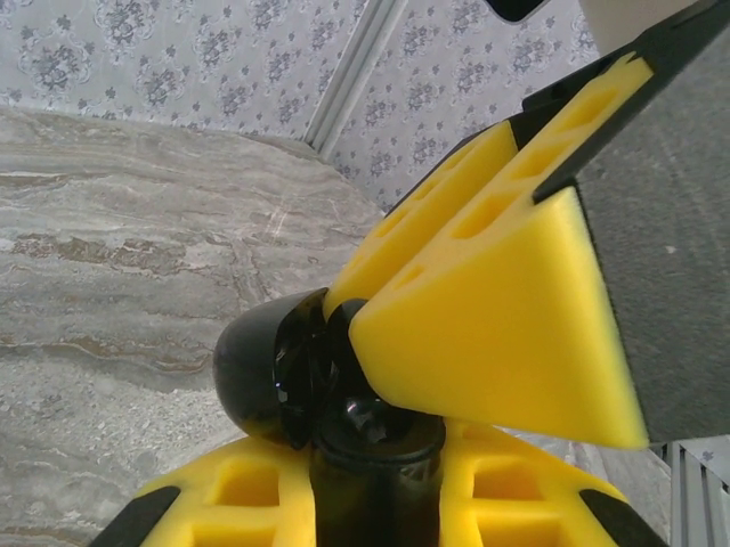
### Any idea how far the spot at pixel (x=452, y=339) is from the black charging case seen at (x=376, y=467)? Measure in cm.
2 cm

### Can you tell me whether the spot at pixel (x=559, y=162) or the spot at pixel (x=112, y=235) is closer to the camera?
The spot at pixel (x=559, y=162)

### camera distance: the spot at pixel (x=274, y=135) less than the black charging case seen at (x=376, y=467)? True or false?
False

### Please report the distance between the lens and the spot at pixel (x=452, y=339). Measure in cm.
6 cm

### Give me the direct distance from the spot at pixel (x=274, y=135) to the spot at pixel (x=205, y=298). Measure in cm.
48 cm

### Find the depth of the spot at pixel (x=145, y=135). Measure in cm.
52 cm

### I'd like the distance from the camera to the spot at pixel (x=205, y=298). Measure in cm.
36 cm

